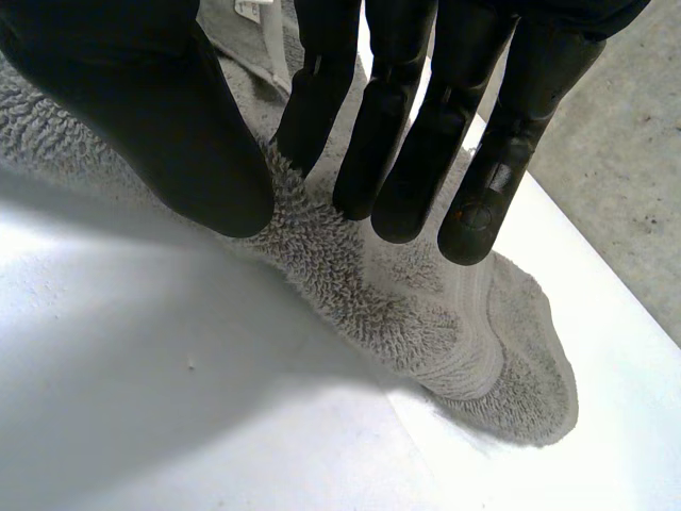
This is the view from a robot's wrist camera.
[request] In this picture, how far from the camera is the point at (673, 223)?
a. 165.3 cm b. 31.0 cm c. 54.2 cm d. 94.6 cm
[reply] c
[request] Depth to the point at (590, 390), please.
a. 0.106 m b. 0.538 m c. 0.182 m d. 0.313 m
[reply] d
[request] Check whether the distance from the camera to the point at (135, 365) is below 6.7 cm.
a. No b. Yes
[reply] a
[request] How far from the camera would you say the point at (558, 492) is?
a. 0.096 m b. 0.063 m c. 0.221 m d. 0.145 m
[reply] c
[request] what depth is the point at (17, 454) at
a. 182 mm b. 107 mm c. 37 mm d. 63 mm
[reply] b
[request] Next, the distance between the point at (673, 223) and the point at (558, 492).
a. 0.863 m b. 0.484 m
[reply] b
